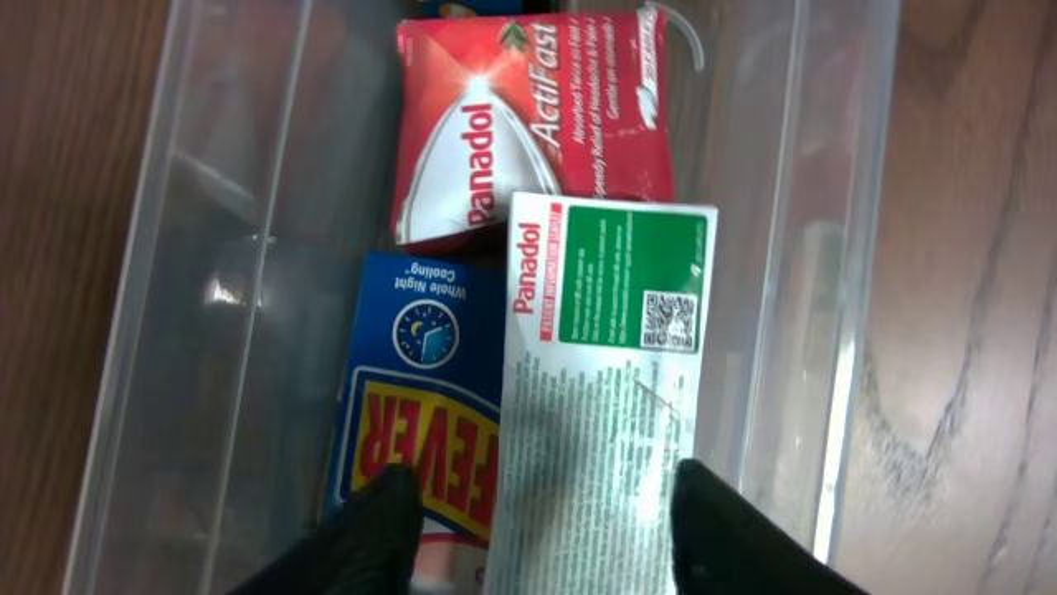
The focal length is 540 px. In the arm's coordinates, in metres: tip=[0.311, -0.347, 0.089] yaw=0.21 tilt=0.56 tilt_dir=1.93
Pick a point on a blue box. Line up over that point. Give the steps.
Blue box: pixel (405, 412)
Where the gripper would land: (539, 456)
Gap right in the picture ≈ -0.043 m
Gap up in the picture ≈ 0.005 m
Picture right, in the arm's axes = (cos(yaw), sin(yaw)) = (cos(0.21), sin(0.21)) = (0.978, 0.208)
Picture up, in the arm's axes = (-sin(yaw), cos(yaw)) = (-0.208, 0.978)
Move = gap right × picture right + gap up × picture up = -0.043 × (0.978, 0.208) + 0.005 × (-0.208, 0.978) = (-0.043, -0.004) m
Target = tip + move = (0.311, -0.347) + (-0.043, -0.004) = (0.268, -0.351) m
Distance to move = √((-0.043)² + (-0.004)²) = 0.043 m
Already lined up (within 0.02 m)? 0.043 ≥ 0.02, so no
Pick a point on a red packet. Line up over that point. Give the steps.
Red packet: pixel (514, 134)
Where the gripper would land: (539, 456)
Gap right in the picture ≈ -0.010 m
Gap up in the picture ≈ 0.085 m
Picture right, in the arm's axes = (cos(yaw), sin(yaw)) = (cos(0.21), sin(0.21)) = (0.978, 0.208)
Picture up, in the arm's axes = (-sin(yaw), cos(yaw)) = (-0.208, 0.978)
Move = gap right × picture right + gap up × picture up = -0.010 × (0.978, 0.208) + 0.085 × (-0.208, 0.978) = (-0.027, 0.081) m
Target = tip + move = (0.311, -0.347) + (-0.027, 0.081) = (0.284, -0.266) m
Distance to move = √((-0.027)² + 0.081²) = 0.085 m
Already lined up (within 0.02 m)? 0.085 ≥ 0.02, so no
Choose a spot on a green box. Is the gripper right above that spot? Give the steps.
Green box: pixel (603, 380)
Where the gripper would land: (539, 456)
Gap right in the picture ≈ 0.015 m
Gap up in the picture ≈ 0.017 m
Picture right, in the arm's axes = (cos(yaw), sin(yaw)) = (cos(0.21), sin(0.21)) = (0.978, 0.208)
Picture up, in the arm's axes = (-sin(yaw), cos(yaw)) = (-0.208, 0.978)
Move = gap right × picture right + gap up × picture up = 0.015 × (0.978, 0.208) + 0.017 × (-0.208, 0.978) = (0.011, 0.020) m
Target = tip + move = (0.311, -0.347) + (0.011, 0.020) = (0.322, -0.327) m
Distance to move = √(0.011² + 0.020²) = 0.023 m
Lined up (within 0.02 m)? 0.023 ≥ 0.02, so no
